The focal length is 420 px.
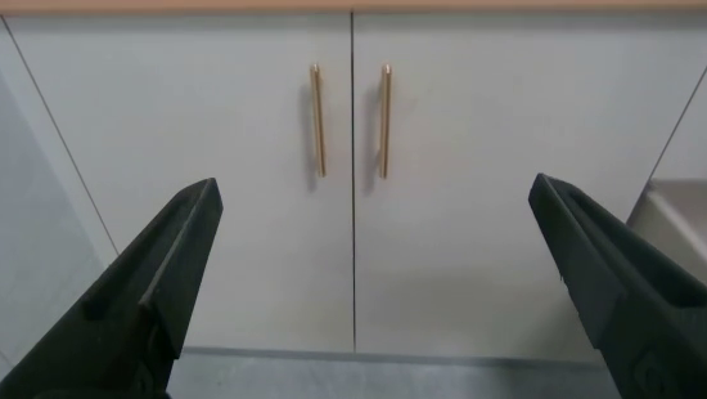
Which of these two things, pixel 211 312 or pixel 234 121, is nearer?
pixel 234 121

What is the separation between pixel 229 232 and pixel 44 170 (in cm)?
25.5

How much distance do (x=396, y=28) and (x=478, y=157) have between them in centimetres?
19.1

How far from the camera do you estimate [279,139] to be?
1.724 ft

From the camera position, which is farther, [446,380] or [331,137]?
[446,380]

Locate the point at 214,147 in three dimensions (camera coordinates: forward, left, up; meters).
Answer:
(0.536, 0.177, 0.066)

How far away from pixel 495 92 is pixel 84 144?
20.29 inches

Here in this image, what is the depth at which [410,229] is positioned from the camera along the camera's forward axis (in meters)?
0.61

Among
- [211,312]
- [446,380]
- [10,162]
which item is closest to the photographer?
[10,162]

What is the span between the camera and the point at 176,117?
0.51 meters

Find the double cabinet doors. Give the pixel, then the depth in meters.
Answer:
(351, 165), 0.545 meters

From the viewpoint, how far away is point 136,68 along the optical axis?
47.7 centimetres

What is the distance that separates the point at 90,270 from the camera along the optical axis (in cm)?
65.1

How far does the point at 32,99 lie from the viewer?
1.665 ft

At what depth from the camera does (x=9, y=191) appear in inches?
19.95

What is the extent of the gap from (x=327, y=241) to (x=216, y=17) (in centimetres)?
33.2

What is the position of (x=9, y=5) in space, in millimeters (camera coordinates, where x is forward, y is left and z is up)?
(437, 359, 202)

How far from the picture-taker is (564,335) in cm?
75.0
